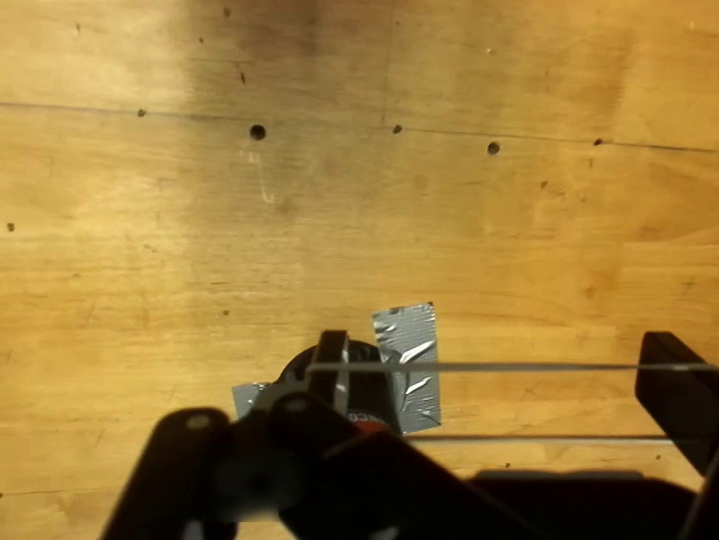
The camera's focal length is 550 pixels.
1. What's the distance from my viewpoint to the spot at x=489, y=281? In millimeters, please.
422 mm
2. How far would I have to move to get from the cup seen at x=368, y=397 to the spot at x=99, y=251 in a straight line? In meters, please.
0.210 m
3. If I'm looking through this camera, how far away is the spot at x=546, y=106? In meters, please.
0.367 m
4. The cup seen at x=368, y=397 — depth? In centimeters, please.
40.7 cm
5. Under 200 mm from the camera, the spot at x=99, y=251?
Nope
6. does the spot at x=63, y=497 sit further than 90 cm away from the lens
Nope
